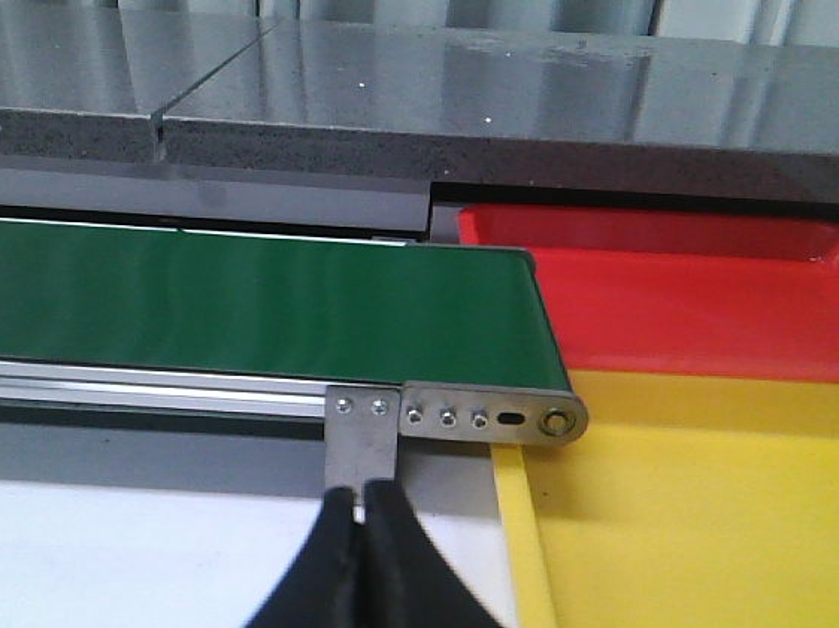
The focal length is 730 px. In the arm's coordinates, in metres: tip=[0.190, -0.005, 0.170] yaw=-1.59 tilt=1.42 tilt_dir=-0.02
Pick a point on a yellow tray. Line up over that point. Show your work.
Yellow tray: at (675, 537)
Spot straight below the gripper: below the image
Error right in the image ≈ 0.143 m
Error up in the image ≈ 0.167 m
Image right, in the arm's axes = (cos(yaw), sin(yaw)) = (cos(-1.59), sin(-1.59)) = (-0.019, -1.000)
Image up, in the arm's axes = (-sin(yaw), cos(yaw)) = (1.000, -0.019)
Move = error right * image right + error up * image up = 0.143 * (-0.019, -1.000) + 0.167 * (1.000, -0.019) = (0.164, -0.146) m
Goal = tip + move = (0.190, -0.005) + (0.164, -0.146) = (0.354, -0.151) m
Distance to move = sqrt(0.164^2 + (-0.146)^2) = 0.220 m
Lined up to begin with (within 0.02 m)? 0.220 >= 0.02, so no
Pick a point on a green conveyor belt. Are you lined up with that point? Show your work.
Green conveyor belt: at (323, 309)
Spot straight below the gripper: below the image
Error right in the image ≈ -0.021 m
Error up in the image ≈ 0.252 m
Image right, in the arm's axes = (cos(yaw), sin(yaw)) = (cos(-1.59), sin(-1.59)) = (-0.019, -1.000)
Image up, in the arm's axes = (-sin(yaw), cos(yaw)) = (1.000, -0.019)
Move = error right * image right + error up * image up = -0.021 * (-0.019, -1.000) + 0.252 * (1.000, -0.019) = (0.252, 0.016) m
Goal = tip + move = (0.190, -0.005) + (0.252, 0.016) = (0.442, 0.011) m
Distance to move = sqrt(0.252^2 + 0.016^2) = 0.253 m
Lined up (within 0.02 m)? 0.253 >= 0.02, so no
